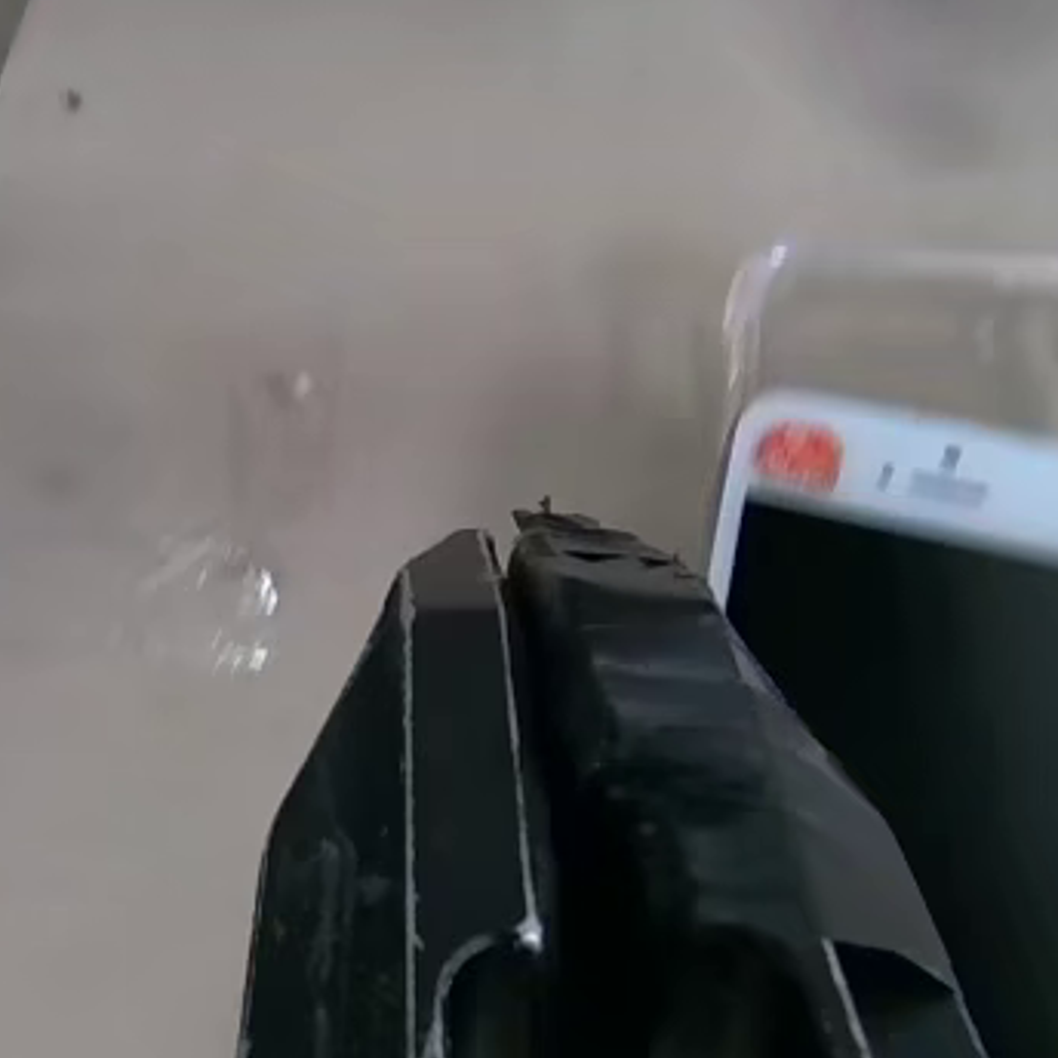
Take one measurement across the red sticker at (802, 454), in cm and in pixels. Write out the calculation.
Physical span ≈ 1.1 cm
Opposite edges: (757, 446), (841, 462)
Span in the image = √((841 − 757)² + (462 − 446)²) = 86 px
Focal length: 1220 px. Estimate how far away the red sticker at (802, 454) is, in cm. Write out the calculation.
Depth = focal length × physical span / span in the image = 1220 × 1.1 / 86 = 15.6 cm
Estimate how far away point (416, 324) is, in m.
0.193
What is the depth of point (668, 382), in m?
0.184
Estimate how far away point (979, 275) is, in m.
0.185
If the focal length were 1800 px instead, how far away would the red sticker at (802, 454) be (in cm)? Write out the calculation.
Depth = focal length × physical span / span in the image = 1800 × 1.1 / 86 = 23.0 cm
